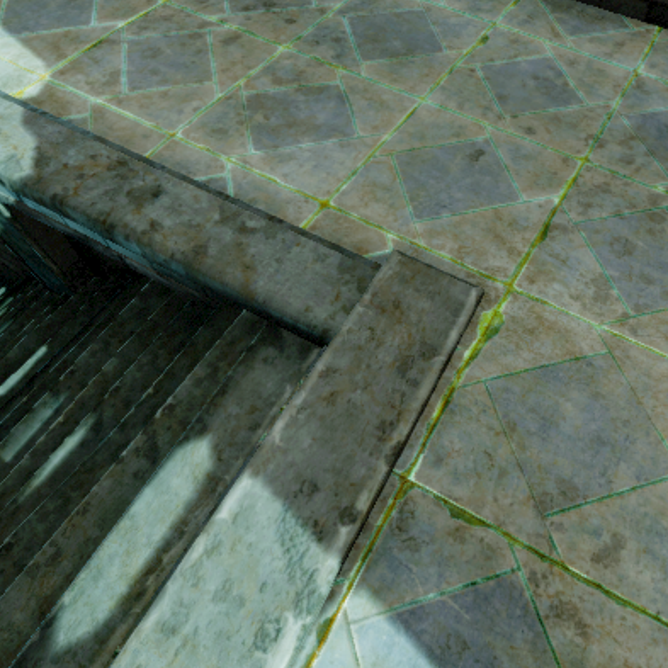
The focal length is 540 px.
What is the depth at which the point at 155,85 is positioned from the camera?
3.96 m

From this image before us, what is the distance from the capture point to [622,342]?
2749 millimetres

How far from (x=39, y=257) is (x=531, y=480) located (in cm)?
476

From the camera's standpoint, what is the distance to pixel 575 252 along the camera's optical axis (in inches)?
120

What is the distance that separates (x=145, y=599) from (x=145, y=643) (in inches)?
10.2

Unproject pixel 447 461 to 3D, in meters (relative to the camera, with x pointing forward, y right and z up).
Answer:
(2.56, 0.54, -0.58)

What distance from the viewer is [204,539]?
2.42 meters

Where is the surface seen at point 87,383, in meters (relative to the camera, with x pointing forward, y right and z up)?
(4.27, -1.71, -0.32)

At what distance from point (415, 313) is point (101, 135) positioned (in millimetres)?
2477

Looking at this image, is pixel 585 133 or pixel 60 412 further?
pixel 60 412

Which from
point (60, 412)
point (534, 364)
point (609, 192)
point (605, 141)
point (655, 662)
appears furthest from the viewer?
point (60, 412)

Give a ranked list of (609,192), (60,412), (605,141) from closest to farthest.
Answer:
1. (609,192)
2. (605,141)
3. (60,412)

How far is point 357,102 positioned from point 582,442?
2712 mm

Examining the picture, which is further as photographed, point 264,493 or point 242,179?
point 242,179

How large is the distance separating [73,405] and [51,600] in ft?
4.77

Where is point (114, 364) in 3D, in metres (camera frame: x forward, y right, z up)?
(4.07, -1.46, -0.18)

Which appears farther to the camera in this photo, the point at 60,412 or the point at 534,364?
the point at 60,412

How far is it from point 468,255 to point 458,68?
1792 millimetres

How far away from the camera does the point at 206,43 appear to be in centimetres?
418

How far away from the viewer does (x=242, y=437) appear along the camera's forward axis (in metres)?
2.78

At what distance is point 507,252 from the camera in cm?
307

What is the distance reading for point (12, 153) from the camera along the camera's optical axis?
3.58m

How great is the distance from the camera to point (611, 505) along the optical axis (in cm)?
240
